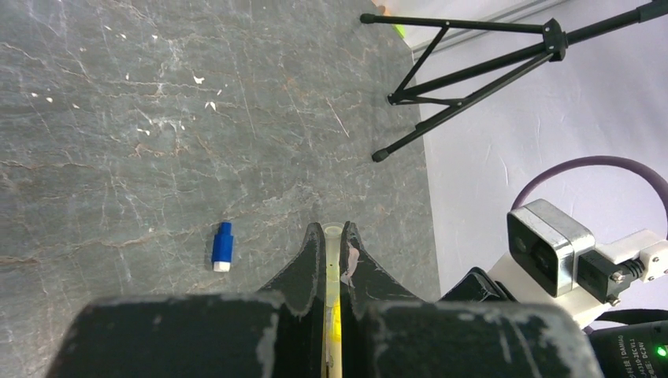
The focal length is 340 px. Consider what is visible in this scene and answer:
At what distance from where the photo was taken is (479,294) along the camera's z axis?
0.205 metres

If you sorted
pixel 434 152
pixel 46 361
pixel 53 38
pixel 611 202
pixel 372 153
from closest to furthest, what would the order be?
pixel 46 361 < pixel 53 38 < pixel 372 153 < pixel 611 202 < pixel 434 152

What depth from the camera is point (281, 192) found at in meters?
0.373

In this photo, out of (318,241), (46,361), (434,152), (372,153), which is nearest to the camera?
(318,241)

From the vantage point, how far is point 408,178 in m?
0.692

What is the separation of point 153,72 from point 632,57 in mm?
816

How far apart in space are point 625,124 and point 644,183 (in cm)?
11.8

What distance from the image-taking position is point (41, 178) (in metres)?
0.202

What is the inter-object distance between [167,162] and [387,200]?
39.5cm

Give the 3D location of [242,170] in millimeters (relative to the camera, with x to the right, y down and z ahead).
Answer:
(-95, -19, 332)

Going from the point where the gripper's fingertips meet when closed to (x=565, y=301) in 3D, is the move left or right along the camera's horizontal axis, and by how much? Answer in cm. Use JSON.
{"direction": "right", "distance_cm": 12.8}

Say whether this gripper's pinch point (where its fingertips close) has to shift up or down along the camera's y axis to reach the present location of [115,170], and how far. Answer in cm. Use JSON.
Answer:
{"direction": "up", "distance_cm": 3.2}

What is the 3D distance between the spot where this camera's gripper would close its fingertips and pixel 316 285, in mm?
67

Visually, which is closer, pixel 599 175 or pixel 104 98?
pixel 104 98

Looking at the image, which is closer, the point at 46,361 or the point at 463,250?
the point at 46,361

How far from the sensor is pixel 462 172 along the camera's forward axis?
791 millimetres

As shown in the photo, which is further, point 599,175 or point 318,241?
point 599,175

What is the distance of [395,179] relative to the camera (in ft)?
2.082

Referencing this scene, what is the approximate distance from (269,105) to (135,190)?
0.179 metres

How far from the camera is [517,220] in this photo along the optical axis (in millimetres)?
198

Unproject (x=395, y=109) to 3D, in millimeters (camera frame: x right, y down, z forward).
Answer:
(115, -164, 697)

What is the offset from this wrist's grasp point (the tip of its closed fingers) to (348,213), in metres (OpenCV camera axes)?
(0.015, 0.015, 0.331)

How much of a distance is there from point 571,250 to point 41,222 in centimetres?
29.6

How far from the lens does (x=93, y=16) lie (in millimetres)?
241

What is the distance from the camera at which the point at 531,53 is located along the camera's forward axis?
0.516 meters

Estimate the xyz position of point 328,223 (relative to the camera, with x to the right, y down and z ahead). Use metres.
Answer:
(-0.013, 0.043, 0.437)

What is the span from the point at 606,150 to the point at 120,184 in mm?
788
